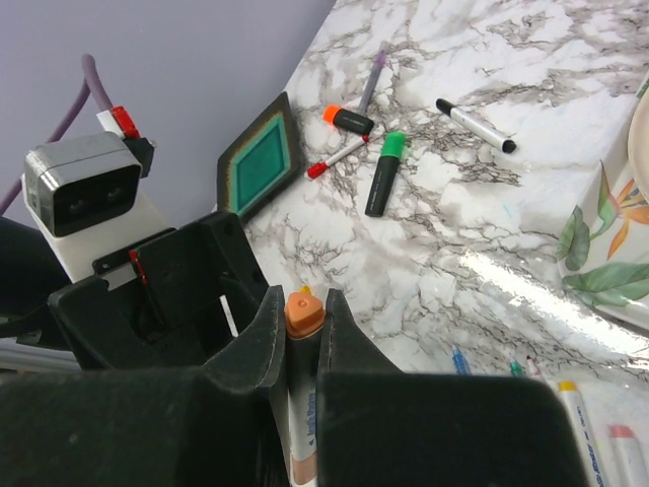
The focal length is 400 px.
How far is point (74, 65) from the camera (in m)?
0.626
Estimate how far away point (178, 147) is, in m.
0.757
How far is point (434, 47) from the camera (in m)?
0.508
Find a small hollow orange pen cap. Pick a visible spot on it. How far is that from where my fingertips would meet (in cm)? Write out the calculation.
Where the fingertips would meet: at (310, 298), depth ≈ 14.9 cm
Small hollow orange pen cap: at (305, 314), depth ≈ 11.3 cm
Ahead = object depth − fingertip depth = 11.3 − 14.9 = -3.6 cm
Right of the fingertips ≈ 0.0 cm
Down from the fingertips ≈ 0.0 cm
Distance = √(ahead² + right² + down²) = √((-3.6)² + 0.0² + 0.0²) = 3.6 cm
